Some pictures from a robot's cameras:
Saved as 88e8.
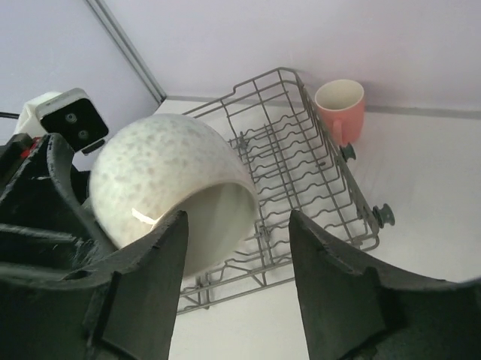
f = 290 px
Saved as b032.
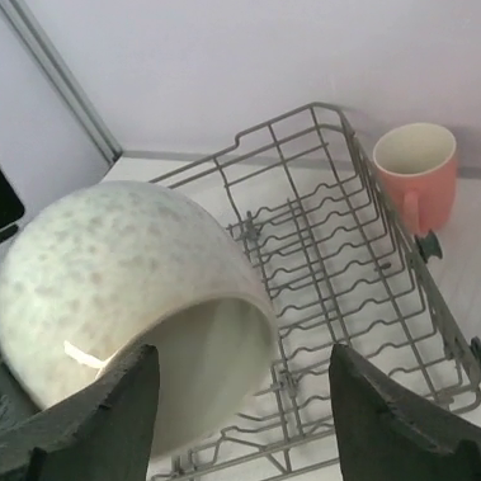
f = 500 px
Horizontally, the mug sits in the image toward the left.
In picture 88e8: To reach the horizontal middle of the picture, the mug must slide right.
